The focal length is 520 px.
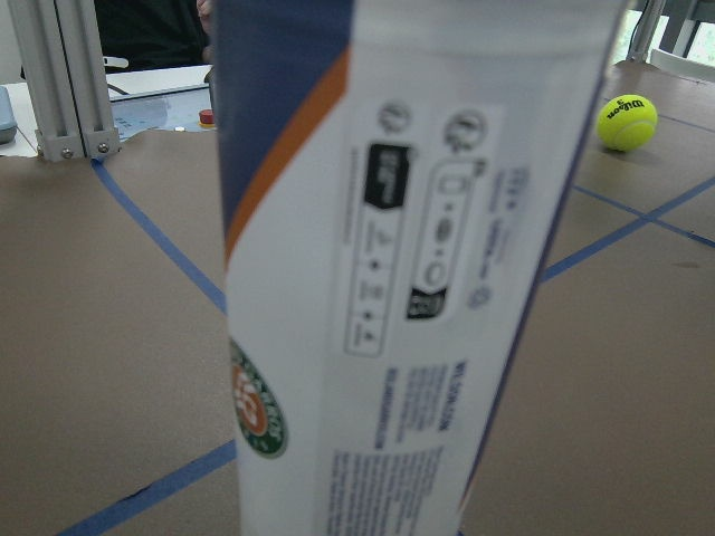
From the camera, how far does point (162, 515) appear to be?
0.217m

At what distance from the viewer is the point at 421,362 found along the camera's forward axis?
94 mm

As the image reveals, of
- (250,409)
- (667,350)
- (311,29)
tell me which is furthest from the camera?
(667,350)

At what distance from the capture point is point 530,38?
6.5 centimetres

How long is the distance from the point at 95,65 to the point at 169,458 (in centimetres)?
38.2

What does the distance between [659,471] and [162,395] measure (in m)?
0.254

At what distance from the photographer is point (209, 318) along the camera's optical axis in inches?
12.73

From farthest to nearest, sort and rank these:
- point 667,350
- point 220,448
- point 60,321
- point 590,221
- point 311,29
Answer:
point 590,221 > point 667,350 > point 60,321 > point 220,448 > point 311,29

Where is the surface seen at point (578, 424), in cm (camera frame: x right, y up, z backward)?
(11.8, -8.3, -27.7)

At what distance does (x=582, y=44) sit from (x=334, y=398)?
0.072 meters

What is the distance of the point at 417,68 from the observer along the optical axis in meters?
0.065

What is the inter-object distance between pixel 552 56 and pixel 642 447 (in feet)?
0.864

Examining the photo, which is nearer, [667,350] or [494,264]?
[494,264]

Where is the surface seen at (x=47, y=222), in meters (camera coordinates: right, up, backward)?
(-0.240, 0.037, -0.401)

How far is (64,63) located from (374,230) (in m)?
0.482

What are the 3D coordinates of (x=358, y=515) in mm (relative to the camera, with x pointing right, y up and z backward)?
(0, -57, -121)

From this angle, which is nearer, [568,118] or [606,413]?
[568,118]

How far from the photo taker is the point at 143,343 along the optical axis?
301 mm

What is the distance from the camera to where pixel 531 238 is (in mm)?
87

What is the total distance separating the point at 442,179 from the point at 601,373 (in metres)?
0.285

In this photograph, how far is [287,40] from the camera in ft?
0.227

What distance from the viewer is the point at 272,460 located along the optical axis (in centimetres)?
12.2

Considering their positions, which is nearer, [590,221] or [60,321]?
[60,321]
